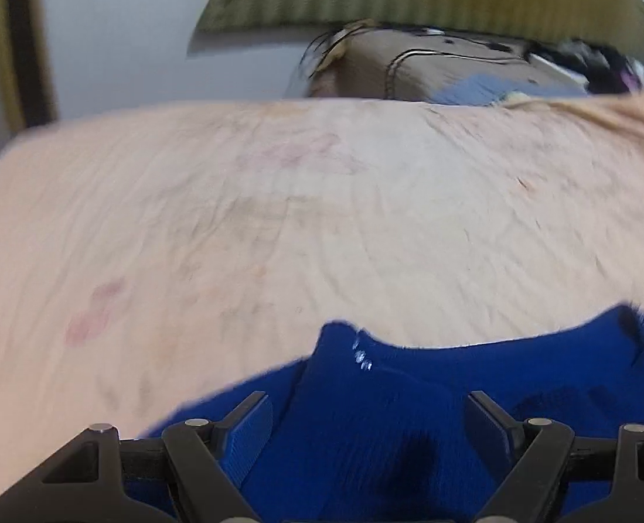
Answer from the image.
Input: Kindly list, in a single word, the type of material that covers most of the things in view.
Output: Fabric
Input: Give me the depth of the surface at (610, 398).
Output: 16.4 centimeters.
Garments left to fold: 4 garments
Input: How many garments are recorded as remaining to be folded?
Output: 4 garments
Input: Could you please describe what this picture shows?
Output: The picture shows a blue fabric item lying between two dark gripper jaws on a surface covered with a pale, faintly patterned sheet, with assorted items in the background.
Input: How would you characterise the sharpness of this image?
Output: The image is somewhat soft and blurry.
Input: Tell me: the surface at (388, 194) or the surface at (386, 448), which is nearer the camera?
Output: The surface at (386, 448).
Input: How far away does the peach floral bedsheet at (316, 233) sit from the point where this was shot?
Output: 27.3 centimeters.
